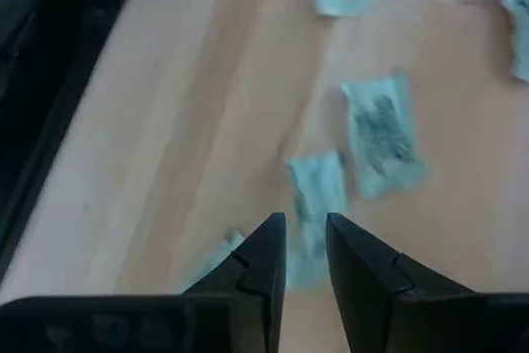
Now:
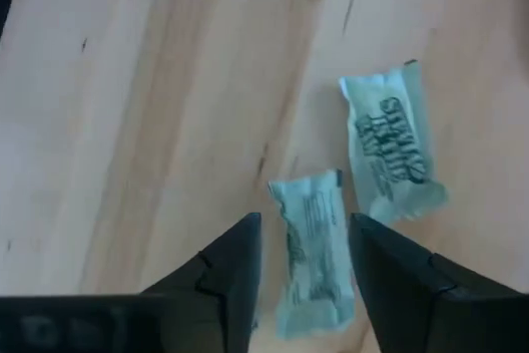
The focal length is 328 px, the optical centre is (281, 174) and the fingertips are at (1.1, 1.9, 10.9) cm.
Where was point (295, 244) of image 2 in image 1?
[303, 208]
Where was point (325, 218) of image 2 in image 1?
[328, 188]
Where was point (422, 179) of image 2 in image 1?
[407, 158]
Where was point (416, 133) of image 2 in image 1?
[402, 122]
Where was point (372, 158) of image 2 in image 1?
[367, 142]
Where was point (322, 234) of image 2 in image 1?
[324, 200]
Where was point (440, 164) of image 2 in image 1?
[422, 148]
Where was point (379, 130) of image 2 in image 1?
[373, 121]
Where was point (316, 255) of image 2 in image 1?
[319, 218]
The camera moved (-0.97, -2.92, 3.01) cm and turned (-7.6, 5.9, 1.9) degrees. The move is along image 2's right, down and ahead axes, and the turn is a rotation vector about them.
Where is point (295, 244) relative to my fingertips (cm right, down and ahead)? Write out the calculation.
In image 1: (303, 208)
Lens distortion: small
Corrected for the turn = (303, 208) rotated by (7.6, -5.9, -1.9) degrees = (270, 164)
Shift in y = 164 - 244 = -80 px
Pixels from centre = 164 - 174 = -10 px
Depth = (focal length × move down - pixels from centre × move ahead) / shift = (328 × (-2.92) - (-10) × 3.01) / (-80) = (-957.76 - (-30.1)) / (-80) = -927.66 / (-80) = 11.6 cm
Right of the camera = (x - centre x) × depth / focal length = (295 - 281) × 11.6 / 328 = 0.5 cm
Down from the camera = (y - centre y) × depth / focal length = (244 - 174) × 11.6 / 328 = 2.5 cm
From the fingertips = (right, down, depth) - fingertips = (0.5, 2.5, 11.6) - (1.1, 1.9, 10.9) = (-0.6, 0.6, 0.7) cm
Would closing now pinch that exact spot? yes
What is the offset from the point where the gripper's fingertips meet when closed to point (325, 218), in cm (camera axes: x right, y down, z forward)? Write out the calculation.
In image 1: (328, 188)
Lens distortion: small
Corrected for the turn = (328, 188) rotated by (7.6, -5.9, -1.9) degrees = (294, 143)
Shift in y = 143 - 218 = -75 px
Pixels from centre = 143 - 174 = -31 px
Depth = (focal length × move down - pixels from centre × move ahead) / shift = (328 × (-2.92) - (-31) × 3.01) / (-75) = (-957.76 - (-93.31)) / (-75) = -864.45 / (-75) = 11.5 cm
Right of the camera = (x - centre x) × depth / focal length = (325 - 281) × 11.5 / 328 = 1.5 cm
Down from the camera = (y - centre y) × depth / focal length = (218 - 174) × 11.5 / 328 = 1.5 cm
From the fingertips = (right, down, depth) - fingertips = (1.5, 1.5, 11.5) - (1.1, 1.9, 10.9) = (0.4, -0.4, 0.6) cm
Would closing now pinch that exact spot? maybe
